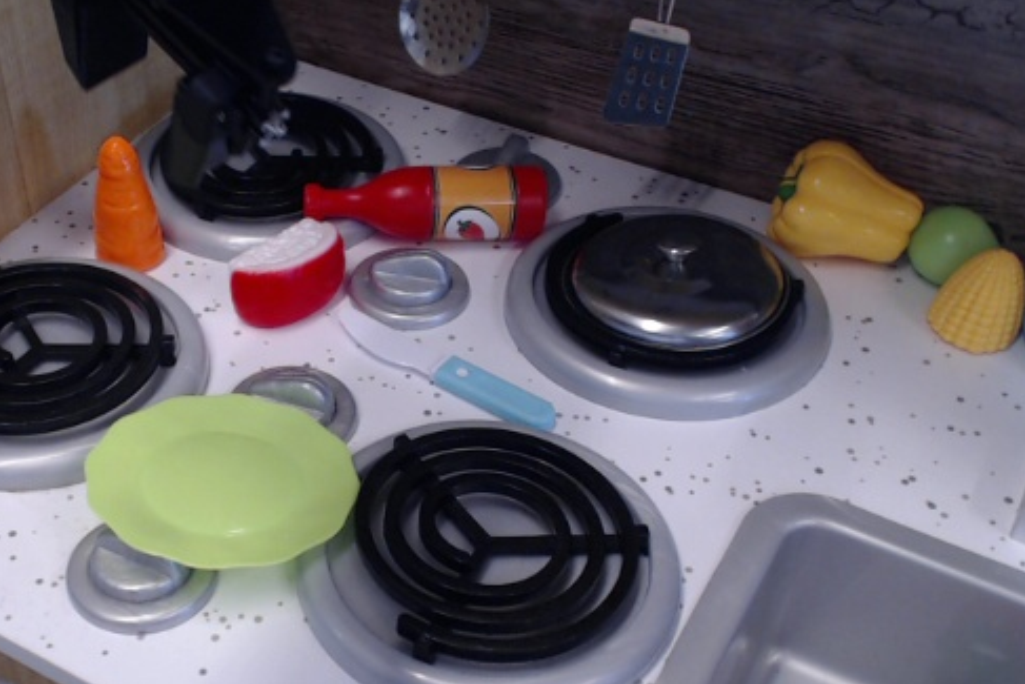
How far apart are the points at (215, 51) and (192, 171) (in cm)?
5.2
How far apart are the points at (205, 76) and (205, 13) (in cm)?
2.0
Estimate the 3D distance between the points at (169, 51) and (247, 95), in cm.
3.0
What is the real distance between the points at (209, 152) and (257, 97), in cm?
2.9
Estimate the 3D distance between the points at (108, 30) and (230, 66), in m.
0.081
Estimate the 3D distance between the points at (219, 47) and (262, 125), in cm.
2.6
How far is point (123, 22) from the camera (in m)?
0.424
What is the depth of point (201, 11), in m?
0.363
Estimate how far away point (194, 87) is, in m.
0.372
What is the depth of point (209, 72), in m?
0.378
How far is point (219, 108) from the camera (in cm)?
37.0
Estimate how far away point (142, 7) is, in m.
0.382
